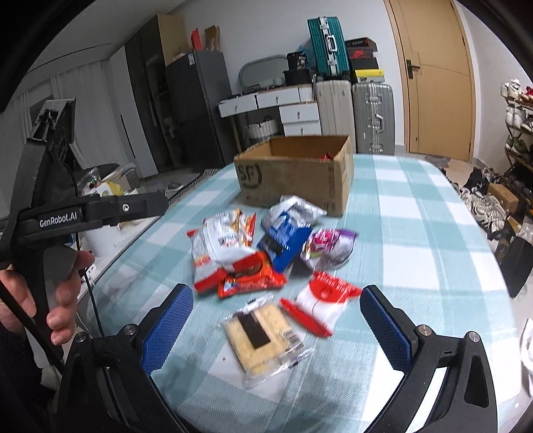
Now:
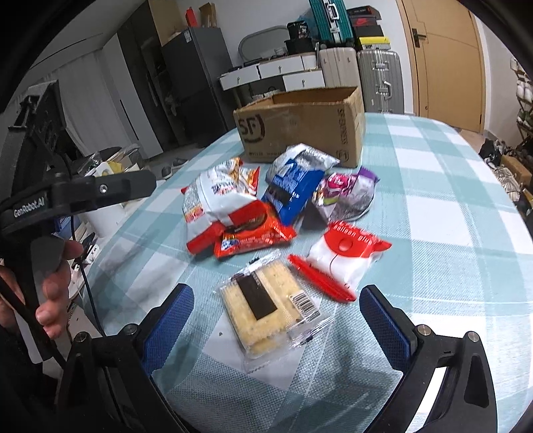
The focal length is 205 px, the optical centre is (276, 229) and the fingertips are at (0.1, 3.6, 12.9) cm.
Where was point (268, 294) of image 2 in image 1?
[263, 329]
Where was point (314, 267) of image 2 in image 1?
[300, 309]
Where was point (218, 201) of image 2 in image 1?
[223, 252]
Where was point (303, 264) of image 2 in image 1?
[292, 307]
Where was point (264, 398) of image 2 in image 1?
[260, 408]
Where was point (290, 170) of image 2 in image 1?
[284, 223]
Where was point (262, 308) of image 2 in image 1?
[259, 340]
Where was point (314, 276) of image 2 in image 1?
[300, 316]
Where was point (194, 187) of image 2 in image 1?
[201, 236]
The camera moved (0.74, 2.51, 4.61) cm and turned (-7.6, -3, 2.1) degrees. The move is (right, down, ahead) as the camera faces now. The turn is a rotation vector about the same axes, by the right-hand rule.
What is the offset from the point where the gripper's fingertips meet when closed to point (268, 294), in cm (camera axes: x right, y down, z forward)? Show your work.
Match in image 1: (263, 329)
Lens distortion: small
Without the rotation = (263, 329) rotated by (7.6, 3, -2.1) degrees = (277, 297)
Disparity in x = 277 - 268 = 9 px, too small to triangulate
Estimated depth ≈ 16.7 cm
Right of the camera = (x - centre x) · depth / focal length = (268 - 276) · 16.7 / 205 = -0.7 cm
Down from the camera = (y - centre y) · depth / focal length = (294 - 229) · 16.7 / 205 = 5.3 cm
Offset = (right, down, depth) - fingertips = (-0.7, 5.3, 16.7) - (0.1, 3.6, 12.9) = (-0.8, 1.7, 3.8) cm
Between the fingers? no
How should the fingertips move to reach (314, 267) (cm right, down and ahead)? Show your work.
Match in image 1: (300, 309)
Lens distortion: too large to triangulate
Estimated depth ≈ 17.1 cm
Right of the camera = (x - centre x) · depth / focal length = (314 - 276) · 17.1 / 205 = 3.2 cm
Down from the camera = (y - centre y) · depth / focal length = (267 - 229) · 17.1 / 205 = 3.2 cm
Offset = (right, down, depth) - fingertips = (3.2, 3.2, 17.1) - (0.1, 3.6, 12.9) = (3.1, -0.4, 4.2) cm
Between the fingers? no
